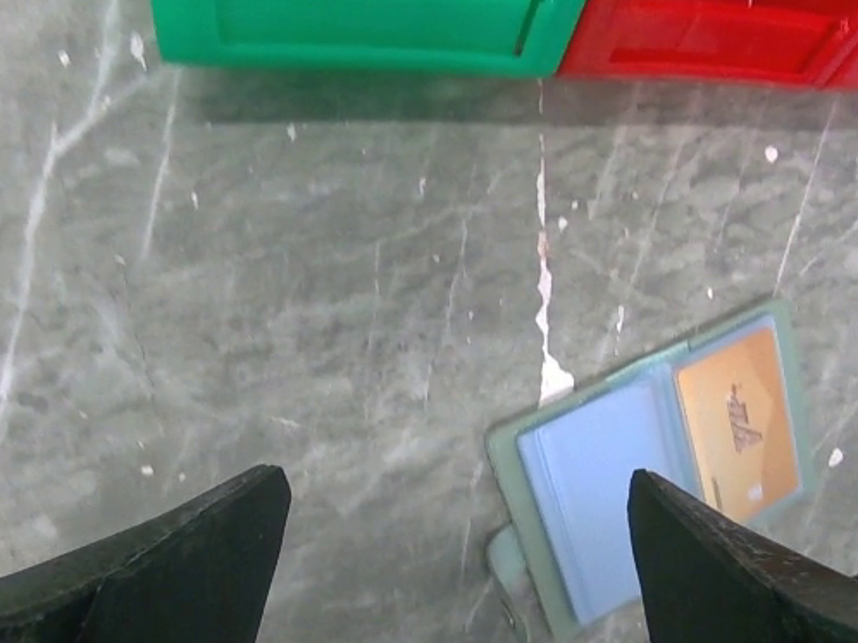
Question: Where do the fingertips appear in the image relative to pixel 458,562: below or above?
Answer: above

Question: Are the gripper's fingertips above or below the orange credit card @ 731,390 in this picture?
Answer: below

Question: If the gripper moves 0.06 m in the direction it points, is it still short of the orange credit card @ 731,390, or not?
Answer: yes

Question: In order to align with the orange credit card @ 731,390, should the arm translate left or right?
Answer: right

